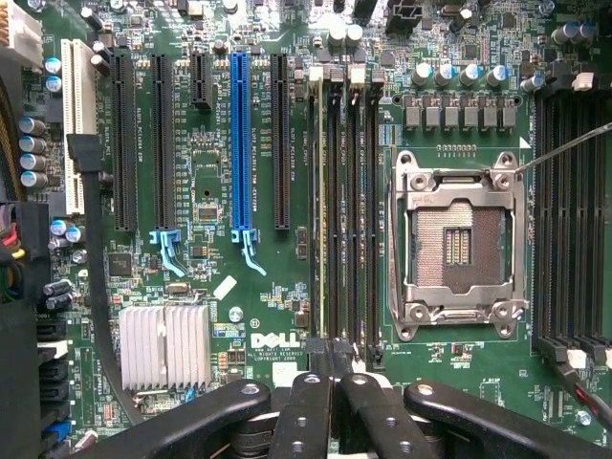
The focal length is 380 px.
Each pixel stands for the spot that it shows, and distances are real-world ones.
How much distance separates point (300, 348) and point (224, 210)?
8.6 cm

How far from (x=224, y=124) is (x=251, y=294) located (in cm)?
9.3

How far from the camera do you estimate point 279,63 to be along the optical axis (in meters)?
0.19

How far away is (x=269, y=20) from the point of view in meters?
0.20

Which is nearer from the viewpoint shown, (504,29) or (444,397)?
(444,397)

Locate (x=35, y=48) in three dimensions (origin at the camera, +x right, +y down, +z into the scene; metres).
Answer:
(-0.138, -0.096, 0.191)

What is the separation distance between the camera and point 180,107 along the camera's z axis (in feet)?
0.66

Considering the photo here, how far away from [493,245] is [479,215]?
1.9cm

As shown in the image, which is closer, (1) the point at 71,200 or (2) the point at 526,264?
(1) the point at 71,200

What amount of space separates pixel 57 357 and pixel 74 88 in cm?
13.9

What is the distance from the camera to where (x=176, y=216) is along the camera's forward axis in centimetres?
20.3

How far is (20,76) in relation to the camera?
7.76 inches

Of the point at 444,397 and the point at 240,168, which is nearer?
the point at 444,397

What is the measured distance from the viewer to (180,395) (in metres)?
0.20

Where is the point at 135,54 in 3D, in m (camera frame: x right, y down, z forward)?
(-0.091, -0.096, 0.199)

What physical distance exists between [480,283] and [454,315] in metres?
0.02

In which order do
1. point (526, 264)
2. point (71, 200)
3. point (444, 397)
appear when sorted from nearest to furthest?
1. point (444, 397)
2. point (71, 200)
3. point (526, 264)

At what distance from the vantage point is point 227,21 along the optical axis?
200 mm

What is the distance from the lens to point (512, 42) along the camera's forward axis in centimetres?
20.6

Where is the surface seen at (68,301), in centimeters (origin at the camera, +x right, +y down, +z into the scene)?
(-12.8, 3.6, 20.1)

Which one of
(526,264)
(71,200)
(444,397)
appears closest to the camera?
(444,397)

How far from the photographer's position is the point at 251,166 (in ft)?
0.66
